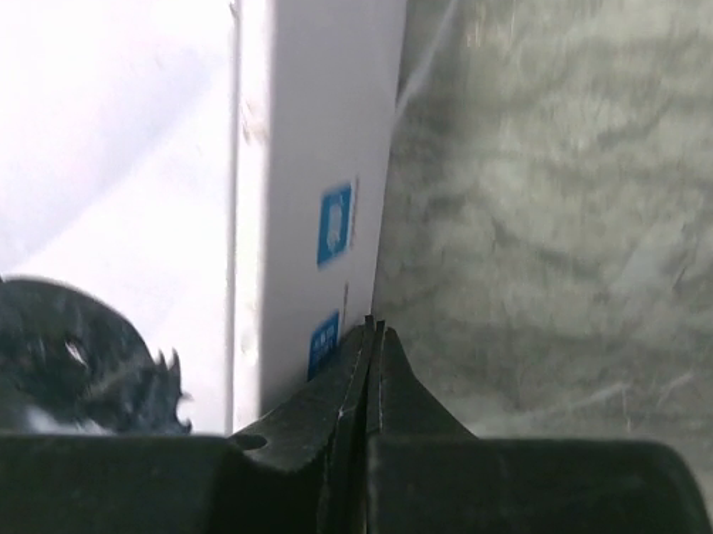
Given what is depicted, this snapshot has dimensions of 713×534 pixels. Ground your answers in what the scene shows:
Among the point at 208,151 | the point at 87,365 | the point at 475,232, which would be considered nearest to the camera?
the point at 208,151

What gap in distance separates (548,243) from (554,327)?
0.072 feet

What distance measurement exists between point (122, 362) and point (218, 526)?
8.8cm

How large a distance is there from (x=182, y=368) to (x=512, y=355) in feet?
0.27

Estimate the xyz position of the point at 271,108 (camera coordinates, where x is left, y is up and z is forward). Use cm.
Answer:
(1.3, 2.5, 8.8)

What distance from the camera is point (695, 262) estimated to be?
0.397 ft

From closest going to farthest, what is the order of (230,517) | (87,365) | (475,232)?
(230,517), (87,365), (475,232)

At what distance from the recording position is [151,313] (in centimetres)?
10.8

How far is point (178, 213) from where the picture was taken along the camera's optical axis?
0.10 meters

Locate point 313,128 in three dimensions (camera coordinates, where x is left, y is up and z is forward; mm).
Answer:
(8, 25, 100)

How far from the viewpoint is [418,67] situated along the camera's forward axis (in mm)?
134

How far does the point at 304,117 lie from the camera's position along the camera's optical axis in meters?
0.10

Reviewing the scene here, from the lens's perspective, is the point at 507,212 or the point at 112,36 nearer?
the point at 112,36

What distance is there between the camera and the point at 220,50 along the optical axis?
0.09m

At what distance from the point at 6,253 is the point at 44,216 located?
0.01 metres

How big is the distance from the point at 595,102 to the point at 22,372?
0.458 ft

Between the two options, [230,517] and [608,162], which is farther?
[608,162]

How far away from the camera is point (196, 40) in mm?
89

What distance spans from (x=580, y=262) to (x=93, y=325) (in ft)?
0.36

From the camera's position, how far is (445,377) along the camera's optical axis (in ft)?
0.51

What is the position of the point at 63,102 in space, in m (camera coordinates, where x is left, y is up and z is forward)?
(0.052, 0.029, 0.103)

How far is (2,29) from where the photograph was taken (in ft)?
0.34

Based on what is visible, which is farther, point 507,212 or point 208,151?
point 507,212
